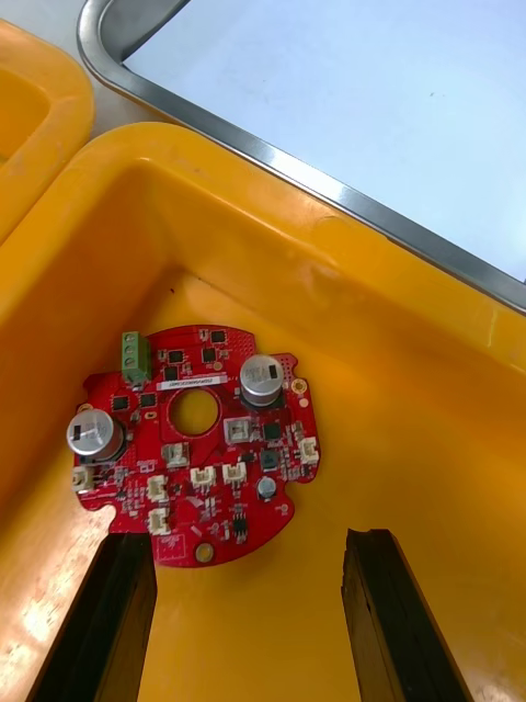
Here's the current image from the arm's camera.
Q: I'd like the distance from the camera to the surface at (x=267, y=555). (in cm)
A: 16 centimetres
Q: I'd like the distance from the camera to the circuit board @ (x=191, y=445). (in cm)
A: 16 centimetres
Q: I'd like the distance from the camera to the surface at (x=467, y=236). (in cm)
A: 20 centimetres
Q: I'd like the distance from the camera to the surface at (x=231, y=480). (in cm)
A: 15 centimetres
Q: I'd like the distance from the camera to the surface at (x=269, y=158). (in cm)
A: 17 centimetres
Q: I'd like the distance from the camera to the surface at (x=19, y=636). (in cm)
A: 15 centimetres
